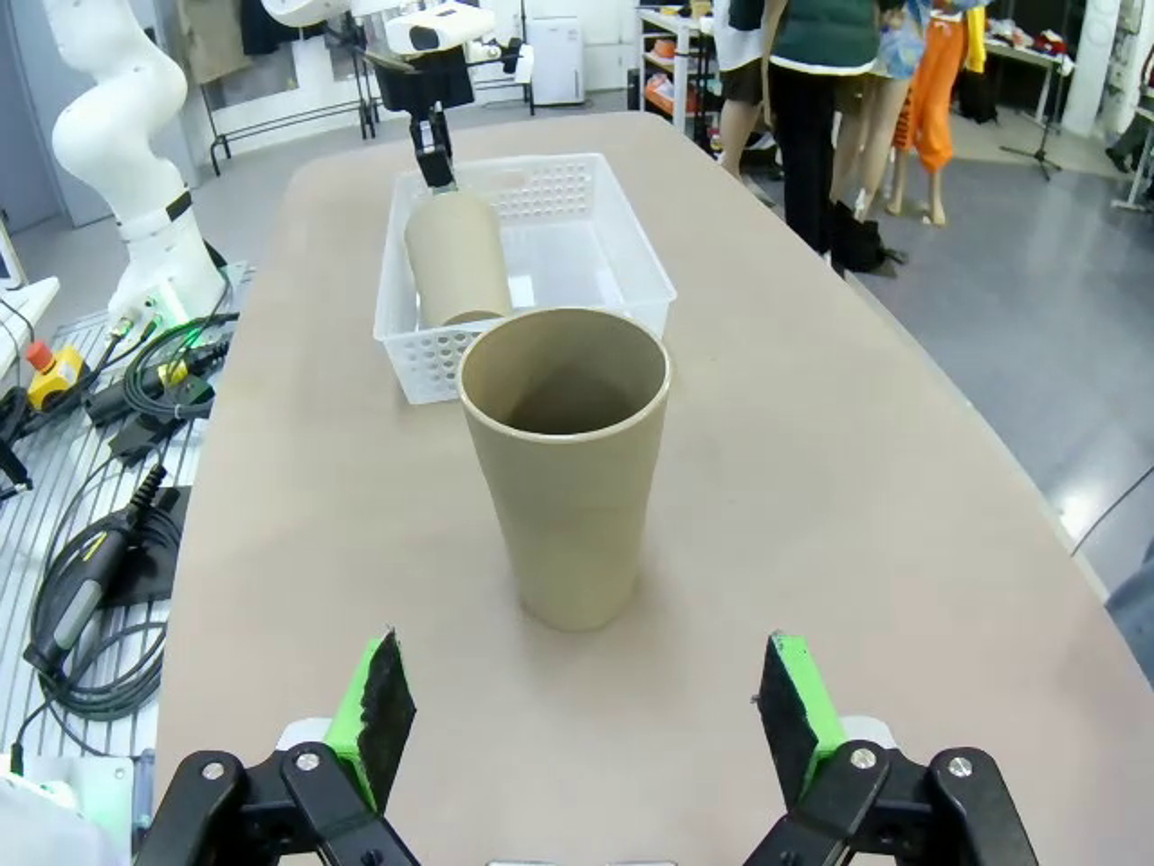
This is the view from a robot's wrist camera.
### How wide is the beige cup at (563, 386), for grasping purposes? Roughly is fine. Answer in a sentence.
The beige cup at (563, 386) is roughly 74 mm across.

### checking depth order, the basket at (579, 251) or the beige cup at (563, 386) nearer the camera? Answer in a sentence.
The basket at (579, 251) and the beige cup at (563, 386) differ in depth, and the closer of them is the beige cup.

